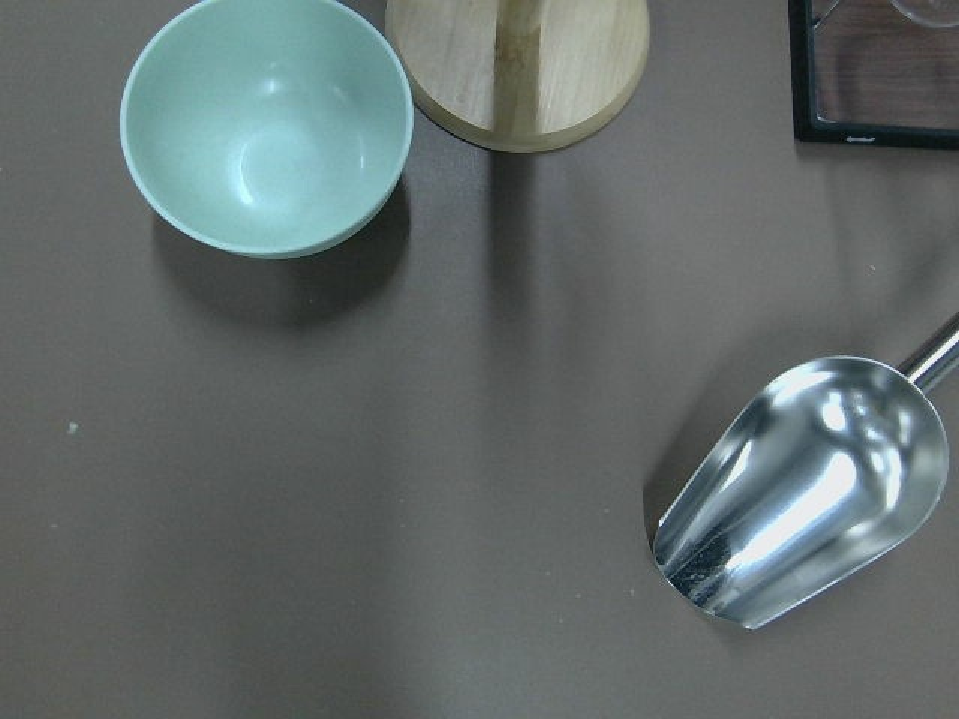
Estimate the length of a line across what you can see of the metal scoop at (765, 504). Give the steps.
Real size ~ 15.0 cm
Opposite edges: (659, 568), (931, 405)
Size in pixels = sqrt((931 - 659)**2 + (568 - 405)**2) = 317 px
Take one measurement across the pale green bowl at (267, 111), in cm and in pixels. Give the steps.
Real size ~ 13.2 cm
Opposite edges: (122, 128), (411, 128)
Size in pixels = 411 - 122 = 289 px
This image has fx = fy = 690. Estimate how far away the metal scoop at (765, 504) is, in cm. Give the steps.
Distance = focal length * real size / size in pixels = 690 * 15.0 / 317 = 32.6 cm
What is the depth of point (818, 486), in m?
0.346
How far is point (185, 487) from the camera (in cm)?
34.8
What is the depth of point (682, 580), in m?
0.348
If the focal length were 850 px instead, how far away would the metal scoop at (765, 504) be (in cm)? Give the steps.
Distance = focal length * real size / size in pixels = 850 * 15.0 / 317 = 40.2 cm
